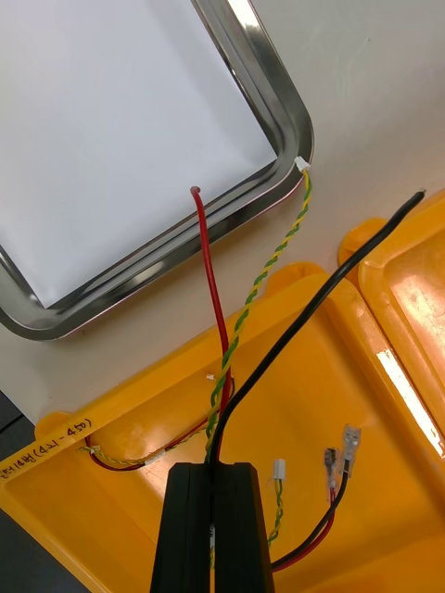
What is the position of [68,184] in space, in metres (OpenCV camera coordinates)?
(-0.106, -0.081, 0.264)

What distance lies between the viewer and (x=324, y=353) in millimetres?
301

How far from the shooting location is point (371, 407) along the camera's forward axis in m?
0.315

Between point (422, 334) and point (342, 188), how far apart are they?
0.135m

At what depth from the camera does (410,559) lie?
1.166ft

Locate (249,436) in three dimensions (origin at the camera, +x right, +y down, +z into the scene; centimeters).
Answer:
(3.2, 12.6, 32.8)

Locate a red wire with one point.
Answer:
[210,278]

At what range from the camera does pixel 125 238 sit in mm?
274

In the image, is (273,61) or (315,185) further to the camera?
(315,185)

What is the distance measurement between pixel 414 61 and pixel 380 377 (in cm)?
20.7

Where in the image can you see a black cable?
(314, 297)

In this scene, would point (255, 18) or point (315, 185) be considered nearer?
point (255, 18)

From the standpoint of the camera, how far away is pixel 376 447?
32.8 centimetres

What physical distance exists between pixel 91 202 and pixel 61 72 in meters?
0.085

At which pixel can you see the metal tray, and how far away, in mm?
(278, 102), 221 mm

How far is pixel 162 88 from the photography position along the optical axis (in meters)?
0.243

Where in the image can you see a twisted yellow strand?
[271, 262]

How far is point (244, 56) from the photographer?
0.748 ft

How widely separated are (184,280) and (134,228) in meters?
0.055

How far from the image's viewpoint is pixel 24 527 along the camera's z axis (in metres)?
0.280
